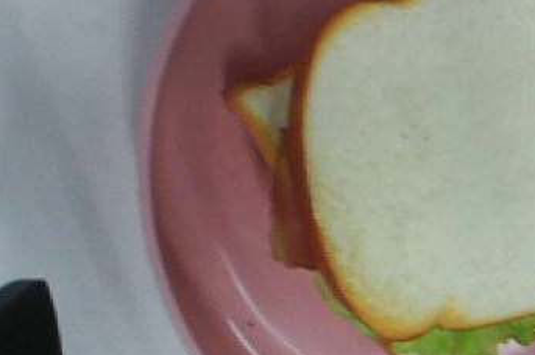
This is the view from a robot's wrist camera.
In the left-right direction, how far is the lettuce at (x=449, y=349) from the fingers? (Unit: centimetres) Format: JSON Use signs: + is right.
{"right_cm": 2.9}
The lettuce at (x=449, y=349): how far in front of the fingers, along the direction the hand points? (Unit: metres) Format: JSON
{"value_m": 0.114}
